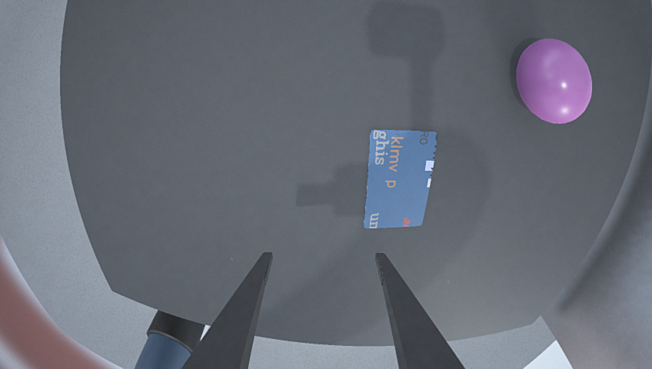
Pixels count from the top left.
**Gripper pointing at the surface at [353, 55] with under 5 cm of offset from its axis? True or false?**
false

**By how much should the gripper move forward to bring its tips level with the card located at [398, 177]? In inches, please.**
2.3 in

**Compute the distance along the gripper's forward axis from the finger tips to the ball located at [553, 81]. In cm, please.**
0.6 cm

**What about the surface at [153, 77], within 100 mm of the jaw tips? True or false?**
false

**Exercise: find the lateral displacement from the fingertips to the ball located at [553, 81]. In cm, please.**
right: 15.1 cm

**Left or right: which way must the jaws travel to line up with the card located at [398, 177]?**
right

